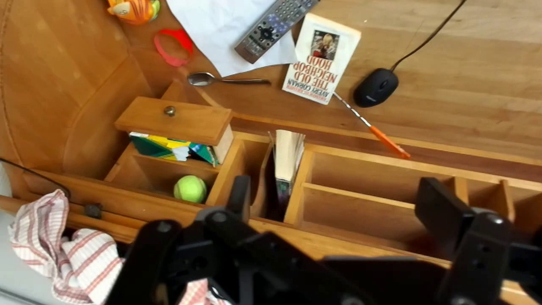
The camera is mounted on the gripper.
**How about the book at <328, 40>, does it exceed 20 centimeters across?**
nope

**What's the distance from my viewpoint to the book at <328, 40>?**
0.572 meters from the camera.

